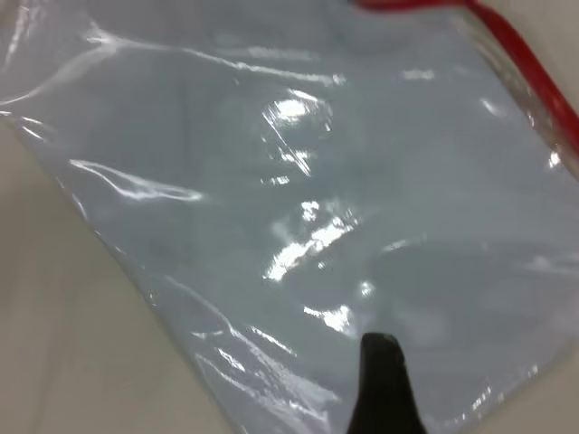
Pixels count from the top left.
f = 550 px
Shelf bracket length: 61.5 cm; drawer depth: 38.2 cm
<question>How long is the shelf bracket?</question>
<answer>61.5 cm</answer>
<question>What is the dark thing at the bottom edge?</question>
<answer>It looks like the tip of a black gripper finger.</answer>
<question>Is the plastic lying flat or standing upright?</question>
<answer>Flat</answer>
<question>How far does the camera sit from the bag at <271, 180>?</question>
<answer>around 31.1 cm</answer>
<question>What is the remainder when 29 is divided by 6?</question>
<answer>The remainder is 5.</answer>
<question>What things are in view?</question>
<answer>Clear plastic bag with red edging, dark gripper tip, pale surface</answer>
